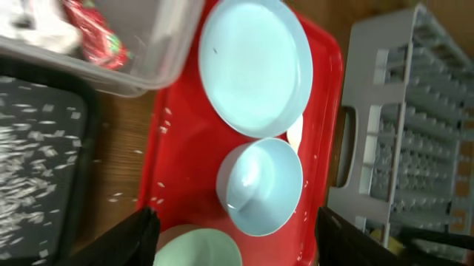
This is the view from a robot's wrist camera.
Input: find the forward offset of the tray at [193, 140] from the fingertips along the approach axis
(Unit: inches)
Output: 7.0 inches
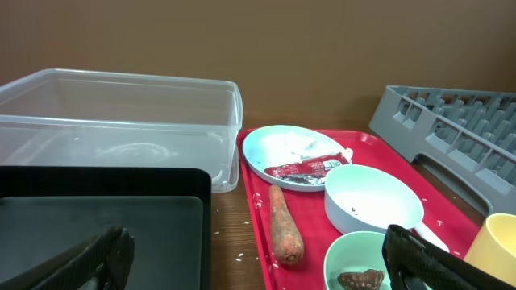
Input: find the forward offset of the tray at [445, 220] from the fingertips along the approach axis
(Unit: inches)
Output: 8.4 inches
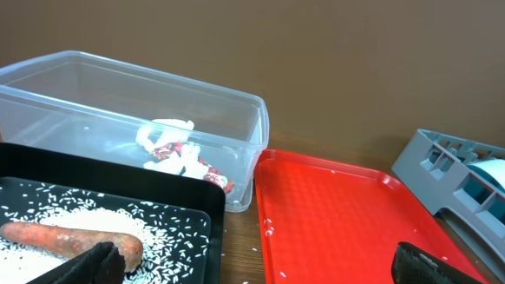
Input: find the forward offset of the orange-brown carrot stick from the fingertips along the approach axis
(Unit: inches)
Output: 4.4 inches
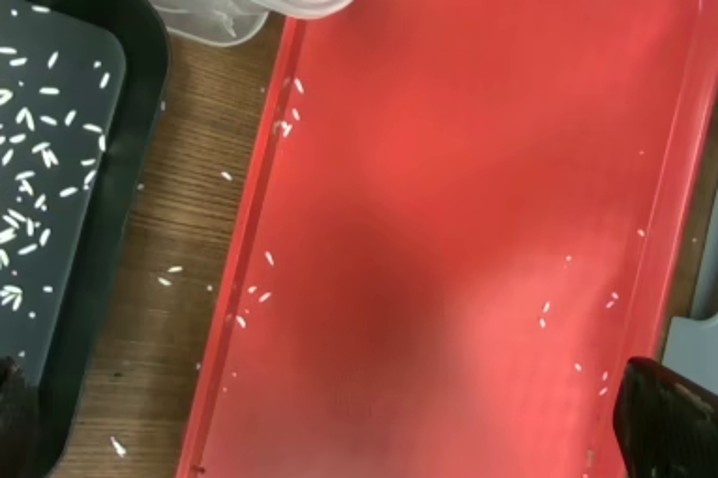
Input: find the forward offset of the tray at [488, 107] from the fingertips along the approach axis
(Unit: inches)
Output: 9.6 inches
